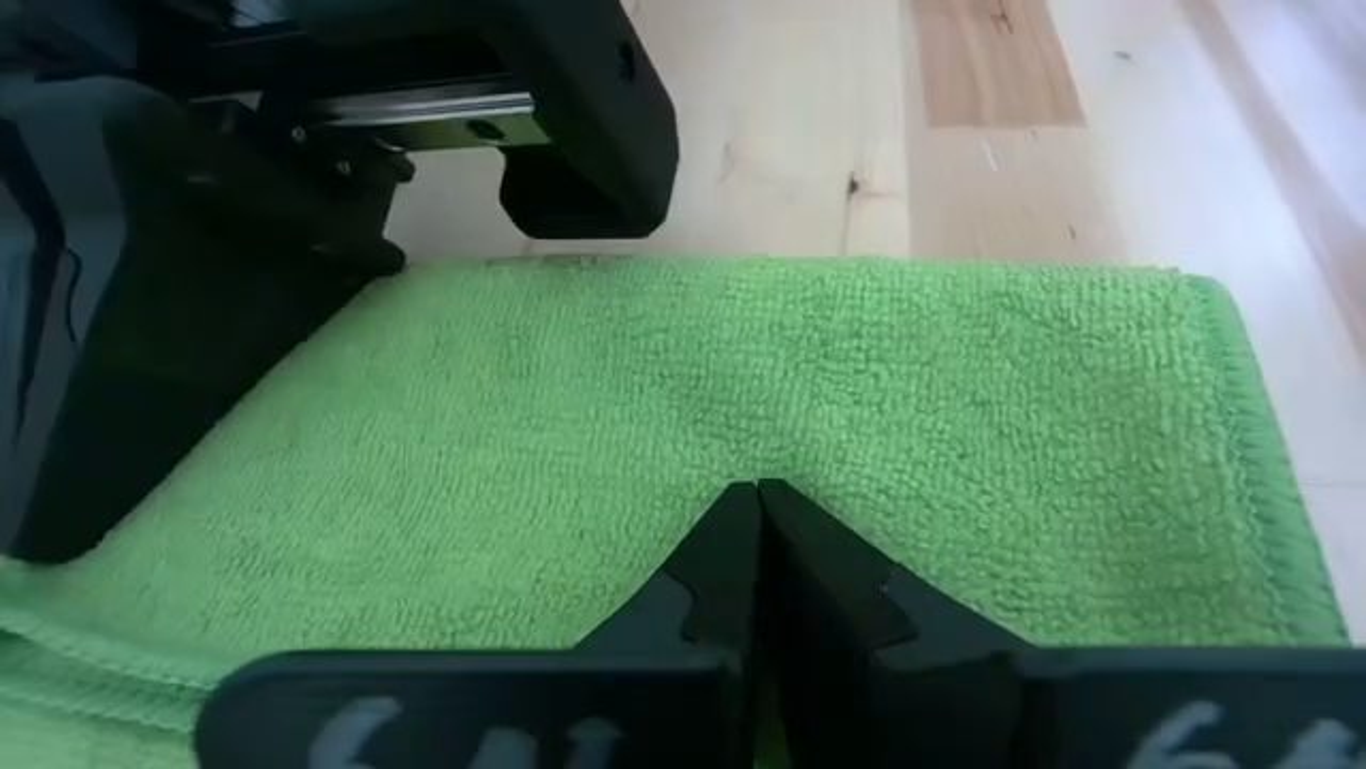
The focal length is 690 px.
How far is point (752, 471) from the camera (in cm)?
11.4
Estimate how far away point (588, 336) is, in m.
0.133
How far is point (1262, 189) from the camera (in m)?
0.139
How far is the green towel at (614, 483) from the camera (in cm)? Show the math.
True size ≈ 19.3 cm
Edges: (105, 538), (1270, 413)
Size in pixels = √((1270 − 105)² + (538 − 413)²) = 1172 px
Depth = focal length × true size ÷ size in pixels = 690 × 19.3 ÷ 1172 = 11.4 cm
